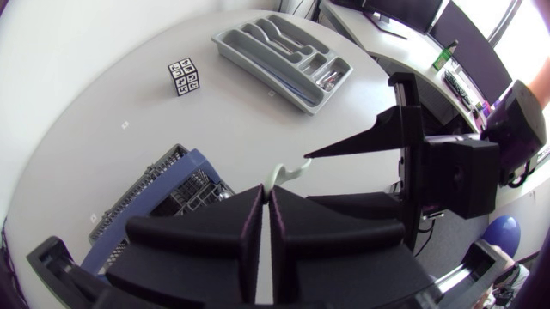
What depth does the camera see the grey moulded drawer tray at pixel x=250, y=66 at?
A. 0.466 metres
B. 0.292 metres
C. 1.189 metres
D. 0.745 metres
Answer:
A. 0.466 metres
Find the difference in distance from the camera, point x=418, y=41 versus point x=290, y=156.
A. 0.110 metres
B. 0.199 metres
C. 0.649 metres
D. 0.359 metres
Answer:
C. 0.649 metres
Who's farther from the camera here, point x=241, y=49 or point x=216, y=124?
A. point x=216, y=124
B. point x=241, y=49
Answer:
B. point x=241, y=49
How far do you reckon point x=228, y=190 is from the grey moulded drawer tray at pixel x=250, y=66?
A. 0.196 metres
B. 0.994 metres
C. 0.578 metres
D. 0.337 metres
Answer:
D. 0.337 metres
